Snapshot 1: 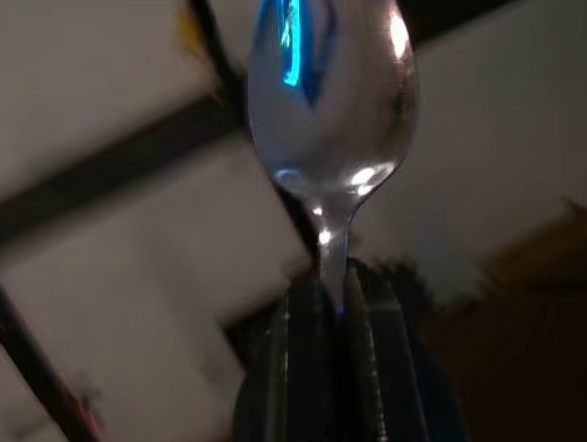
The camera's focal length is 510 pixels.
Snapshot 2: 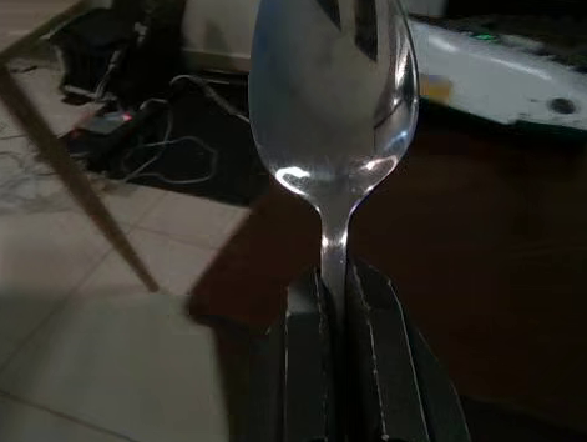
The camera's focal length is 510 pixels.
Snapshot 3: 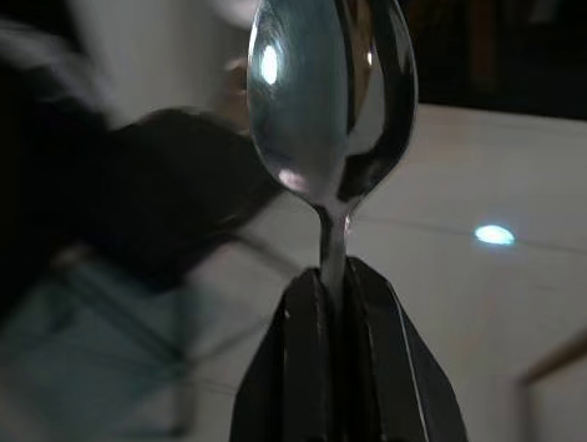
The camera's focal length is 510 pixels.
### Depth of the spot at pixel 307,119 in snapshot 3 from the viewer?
11.6 centimetres.

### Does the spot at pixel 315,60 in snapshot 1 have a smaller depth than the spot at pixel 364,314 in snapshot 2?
No.

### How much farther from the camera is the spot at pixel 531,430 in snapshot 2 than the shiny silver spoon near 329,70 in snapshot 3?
14.7 centimetres.

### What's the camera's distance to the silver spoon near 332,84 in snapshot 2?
11.6 centimetres.

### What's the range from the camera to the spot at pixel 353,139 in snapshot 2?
11.7 centimetres.

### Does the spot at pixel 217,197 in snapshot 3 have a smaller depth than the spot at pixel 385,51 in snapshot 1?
No.

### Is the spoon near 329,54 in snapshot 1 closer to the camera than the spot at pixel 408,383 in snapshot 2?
No.

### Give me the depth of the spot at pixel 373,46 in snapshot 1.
11.4 centimetres.

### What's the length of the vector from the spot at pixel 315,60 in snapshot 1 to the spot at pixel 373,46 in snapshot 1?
1.3 centimetres.

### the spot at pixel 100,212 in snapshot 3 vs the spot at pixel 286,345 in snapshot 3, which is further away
The spot at pixel 100,212 in snapshot 3.

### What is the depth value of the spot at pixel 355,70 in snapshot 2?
11.5 centimetres.

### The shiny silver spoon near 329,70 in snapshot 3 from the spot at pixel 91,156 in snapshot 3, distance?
81.8 centimetres.

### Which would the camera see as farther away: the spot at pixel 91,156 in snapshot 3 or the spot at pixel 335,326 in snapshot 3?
The spot at pixel 91,156 in snapshot 3.

